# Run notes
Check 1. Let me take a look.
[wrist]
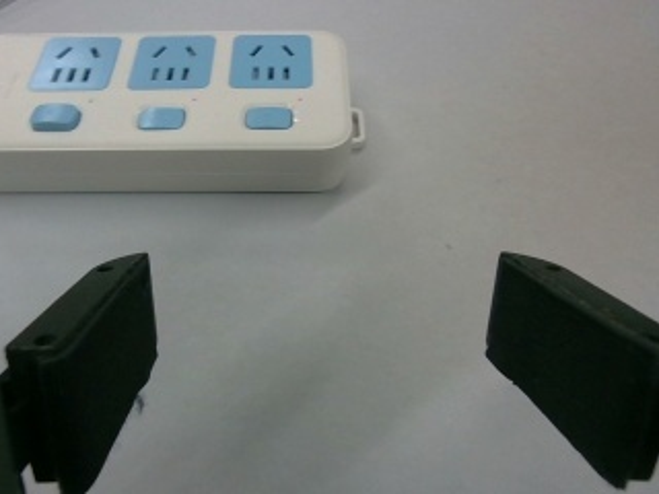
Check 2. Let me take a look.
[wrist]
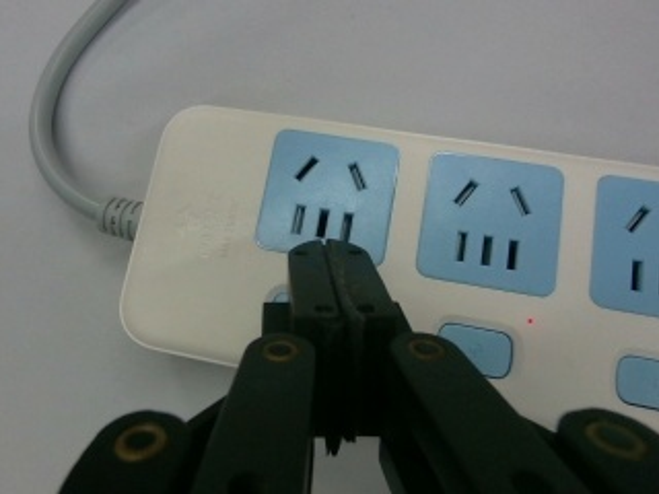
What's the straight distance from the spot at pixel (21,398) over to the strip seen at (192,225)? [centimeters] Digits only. 8.6
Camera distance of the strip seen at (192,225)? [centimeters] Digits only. 11.7
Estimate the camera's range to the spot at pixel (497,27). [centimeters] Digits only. 16.4
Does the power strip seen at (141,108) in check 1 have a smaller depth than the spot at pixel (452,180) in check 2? no
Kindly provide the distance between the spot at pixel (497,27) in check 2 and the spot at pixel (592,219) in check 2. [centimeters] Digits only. 8.5
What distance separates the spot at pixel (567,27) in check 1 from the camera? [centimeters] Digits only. 26.0
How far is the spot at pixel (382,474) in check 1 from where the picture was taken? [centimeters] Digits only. 14.1
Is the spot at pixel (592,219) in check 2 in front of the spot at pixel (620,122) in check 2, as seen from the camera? yes
